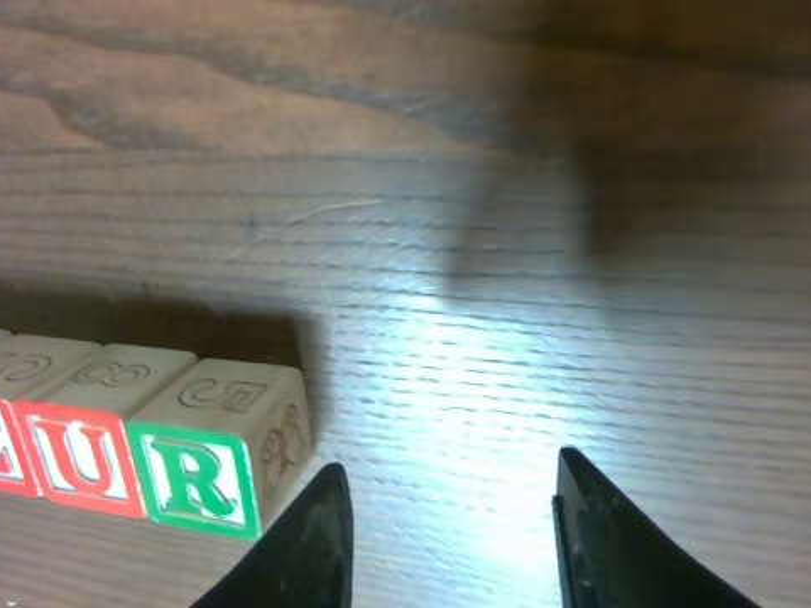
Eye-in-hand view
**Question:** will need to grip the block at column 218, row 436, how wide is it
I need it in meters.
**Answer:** 0.042 metres

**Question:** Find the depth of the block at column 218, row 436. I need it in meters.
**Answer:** 0.117 metres

